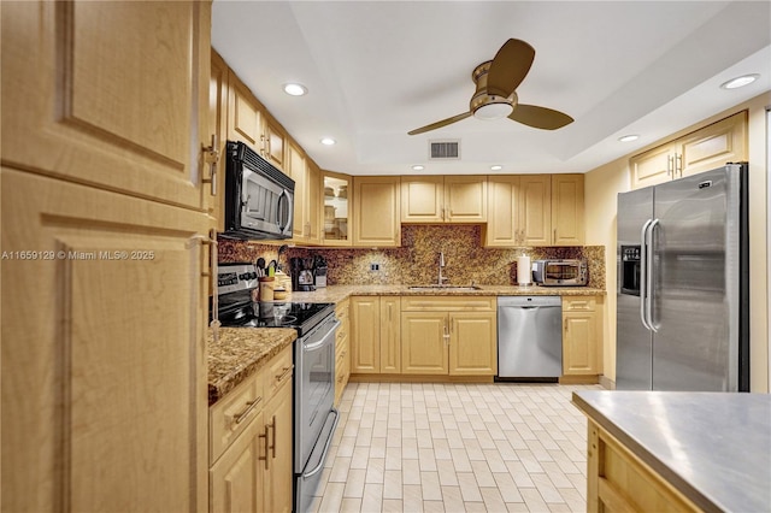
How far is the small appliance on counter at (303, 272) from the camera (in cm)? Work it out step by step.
Edge pixels: (302, 257), (302, 291)
Actual span ~ 35.7 cm
Apparent span = 291 - 257 = 34 px
Focal length ~ 330 px
Distance = focal length * actual span / apparent span = 330 * 35.7 / 34 = 346.5 cm
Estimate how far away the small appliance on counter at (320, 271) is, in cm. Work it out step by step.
Edge pixels: (320, 255), (320, 288)
Actual span ~ 36.6 cm
Apparent span = 288 - 255 = 33 px
Distance = focal length * actual span / apparent span = 330 * 36.6 / 33 = 366.0 cm
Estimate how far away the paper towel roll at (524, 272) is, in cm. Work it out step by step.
Edge pixels: (524, 255), (524, 286)
Actual span ~ 34.5 cm
Apparent span = 286 - 255 = 31 px
Distance = focal length * actual span / apparent span = 330 * 34.5 / 31 = 367.3 cm
